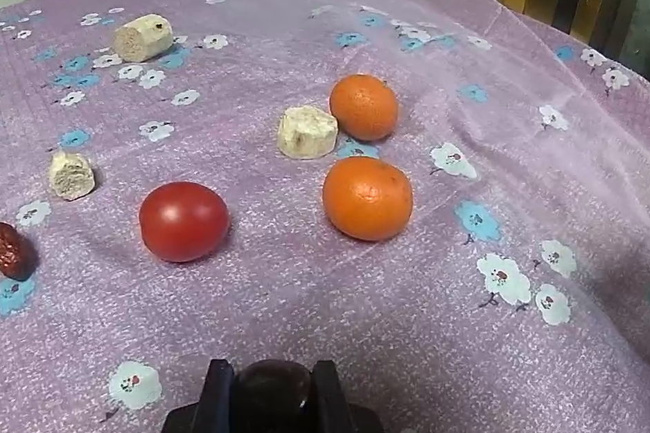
The dark round fruit @ (274, 411) stays where it is. Does the red egg-shaped fruit @ (181, 217) need to move up or down in the image to get there?
1: up
2: down
Answer: 2
Is the red egg-shaped fruit @ (181, 217) small enough across to fit between gripper fingers set to 2 cm?
1: Yes
2: No
Answer: 2
